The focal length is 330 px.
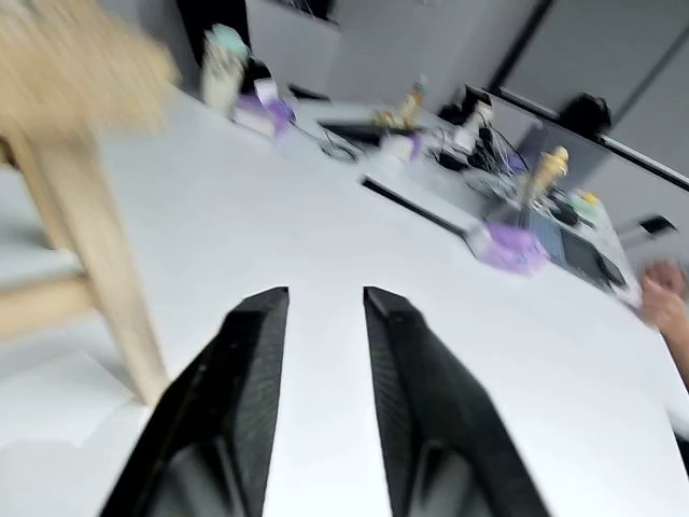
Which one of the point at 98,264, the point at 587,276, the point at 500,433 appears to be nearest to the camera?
the point at 500,433

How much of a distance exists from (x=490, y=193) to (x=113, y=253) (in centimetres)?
89.9

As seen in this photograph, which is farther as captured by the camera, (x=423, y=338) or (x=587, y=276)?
(x=587, y=276)

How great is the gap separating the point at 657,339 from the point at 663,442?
26.7cm

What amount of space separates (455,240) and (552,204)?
0.563 metres

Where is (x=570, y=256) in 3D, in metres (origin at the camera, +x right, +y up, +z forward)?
(0.486, 0.043, 0.689)

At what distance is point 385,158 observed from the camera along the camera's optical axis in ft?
2.597

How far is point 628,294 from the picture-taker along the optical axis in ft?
2.137

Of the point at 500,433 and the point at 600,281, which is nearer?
the point at 500,433

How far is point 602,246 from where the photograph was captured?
81.3cm

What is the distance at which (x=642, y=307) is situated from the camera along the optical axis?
60.5cm

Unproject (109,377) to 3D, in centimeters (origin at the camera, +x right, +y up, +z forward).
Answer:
(-15.8, -6.9, 22.7)

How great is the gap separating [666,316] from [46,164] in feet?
2.668

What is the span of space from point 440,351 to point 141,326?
0.167 m

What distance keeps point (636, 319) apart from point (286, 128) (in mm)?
782

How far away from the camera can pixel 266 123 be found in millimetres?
664

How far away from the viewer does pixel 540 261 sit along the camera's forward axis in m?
0.577

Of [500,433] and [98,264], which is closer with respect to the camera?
[500,433]

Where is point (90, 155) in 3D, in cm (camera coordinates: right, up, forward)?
(-9.0, 4.4, 11.9)

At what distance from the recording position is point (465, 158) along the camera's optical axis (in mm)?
1020

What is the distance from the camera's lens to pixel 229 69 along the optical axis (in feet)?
2.173

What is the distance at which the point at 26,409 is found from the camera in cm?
19.6

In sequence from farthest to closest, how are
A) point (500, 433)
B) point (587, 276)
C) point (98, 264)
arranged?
point (587, 276)
point (98, 264)
point (500, 433)
